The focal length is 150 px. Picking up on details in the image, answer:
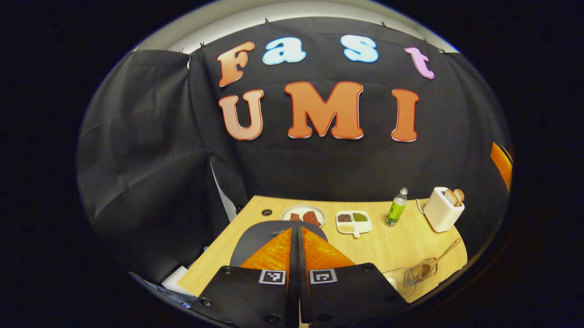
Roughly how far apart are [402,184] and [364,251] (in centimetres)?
46.7

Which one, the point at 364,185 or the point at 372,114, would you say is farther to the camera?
the point at 364,185

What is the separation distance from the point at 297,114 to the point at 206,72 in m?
0.813

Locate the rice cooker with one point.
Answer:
(260, 239)

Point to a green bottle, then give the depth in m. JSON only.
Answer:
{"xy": [396, 207], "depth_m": 0.458}

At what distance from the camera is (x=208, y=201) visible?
1.002 metres

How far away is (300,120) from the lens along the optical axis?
684 mm

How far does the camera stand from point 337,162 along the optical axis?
0.712 metres

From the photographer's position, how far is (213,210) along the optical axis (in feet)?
3.468

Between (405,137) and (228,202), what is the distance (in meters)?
1.428

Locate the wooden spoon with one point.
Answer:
[445, 255]

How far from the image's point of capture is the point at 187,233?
2.376 ft

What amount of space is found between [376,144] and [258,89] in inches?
27.47

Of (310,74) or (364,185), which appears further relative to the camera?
(364,185)

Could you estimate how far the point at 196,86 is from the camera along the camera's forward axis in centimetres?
74.0

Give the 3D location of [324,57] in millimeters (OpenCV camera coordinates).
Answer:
(157, -603, 515)

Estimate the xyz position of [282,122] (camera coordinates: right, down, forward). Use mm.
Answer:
(-52, -248, 725)

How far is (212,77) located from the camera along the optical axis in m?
0.710

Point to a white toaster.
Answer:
[442, 209]

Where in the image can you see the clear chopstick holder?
(419, 272)

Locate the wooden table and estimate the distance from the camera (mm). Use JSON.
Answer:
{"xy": [388, 246], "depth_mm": 395}

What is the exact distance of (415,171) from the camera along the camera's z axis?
568 millimetres
